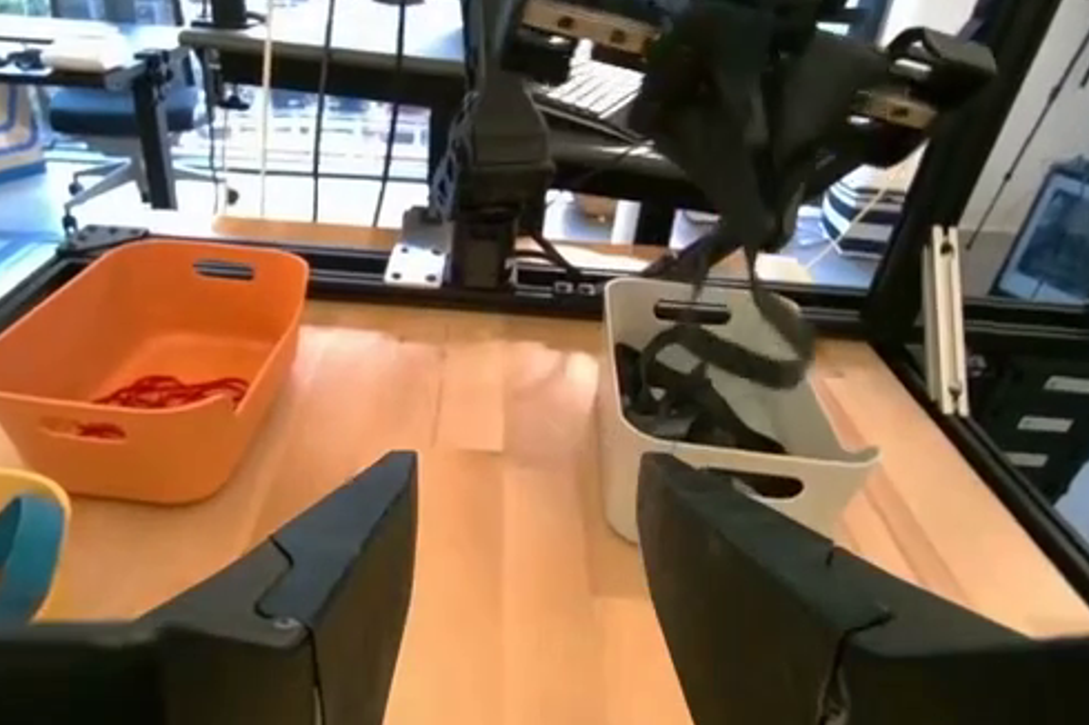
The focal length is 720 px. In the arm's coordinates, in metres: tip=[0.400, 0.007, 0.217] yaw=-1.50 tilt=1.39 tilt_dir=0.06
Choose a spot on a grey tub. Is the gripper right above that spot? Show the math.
Grey tub: at (794, 468)
Spot straight below the gripper: below the image
Offset right in the image ≈ 0.164 m
Offset up in the image ≈ 0.202 m
Image right, in the arm's axes = (cos(yaw), sin(yaw)) = (cos(-1.50), sin(-1.50)) = (0.071, -0.997)
Image up, in the arm's axes = (-sin(yaw), cos(yaw)) = (0.997, 0.071)
Move = offset right × image right + offset up × image up = 0.164 × (0.071, -0.997) + 0.202 × (0.997, 0.071) = (0.213, -0.149) m
Goal = tip + move = (0.400, 0.007) + (0.213, -0.149) = (0.613, -0.142) m
Distance to move = √(0.213² + (-0.149)²) = 0.260 m
Lined up (within 0.02 m)? 0.260 ≥ 0.02, so no
